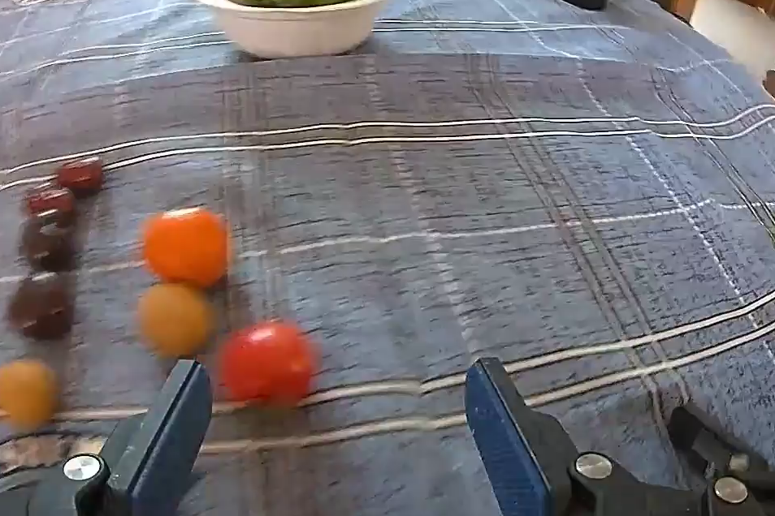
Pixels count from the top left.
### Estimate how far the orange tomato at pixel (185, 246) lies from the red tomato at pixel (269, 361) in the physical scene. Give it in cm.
about 6.9 cm

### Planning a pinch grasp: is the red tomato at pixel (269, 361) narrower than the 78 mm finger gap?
yes

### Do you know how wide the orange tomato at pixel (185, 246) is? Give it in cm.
about 4.0 cm

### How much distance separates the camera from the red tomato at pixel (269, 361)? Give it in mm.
about 178 mm

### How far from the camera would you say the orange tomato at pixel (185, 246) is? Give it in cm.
about 21.4 cm

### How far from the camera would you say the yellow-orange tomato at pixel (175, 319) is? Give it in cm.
about 20.1 cm

